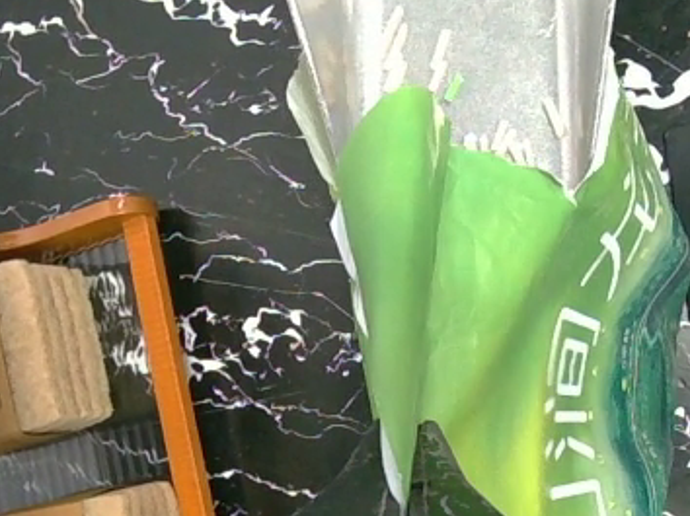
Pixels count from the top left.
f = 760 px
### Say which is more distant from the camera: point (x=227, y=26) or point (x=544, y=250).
Point (x=227, y=26)

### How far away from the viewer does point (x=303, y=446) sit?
447 mm

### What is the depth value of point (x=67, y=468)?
511 mm

